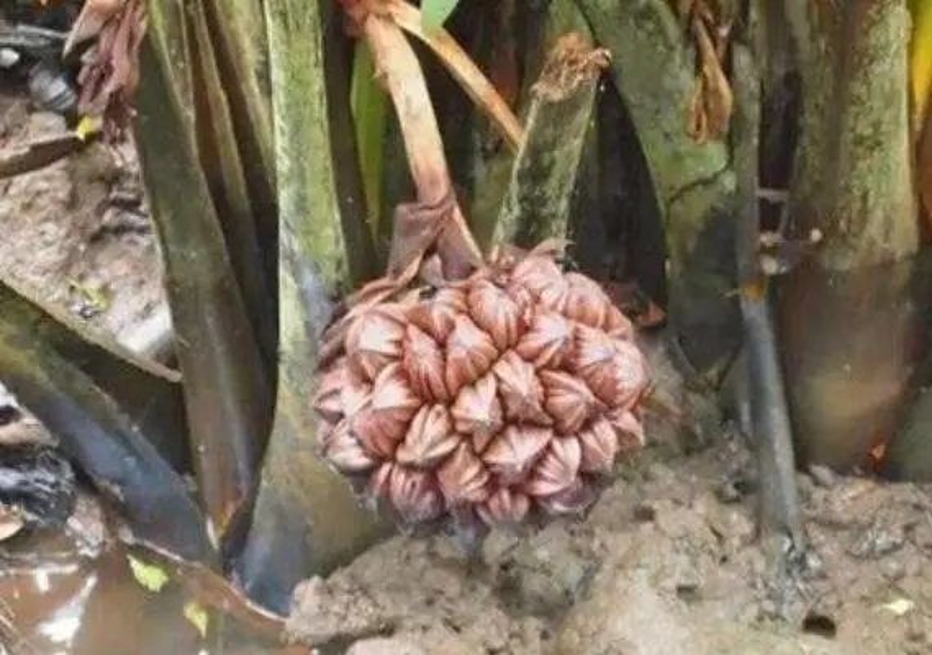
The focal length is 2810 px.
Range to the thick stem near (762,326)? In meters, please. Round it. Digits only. 2.8
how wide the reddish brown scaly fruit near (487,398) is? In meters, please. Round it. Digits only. 0.3
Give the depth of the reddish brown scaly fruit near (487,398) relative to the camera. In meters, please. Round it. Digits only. 2.4
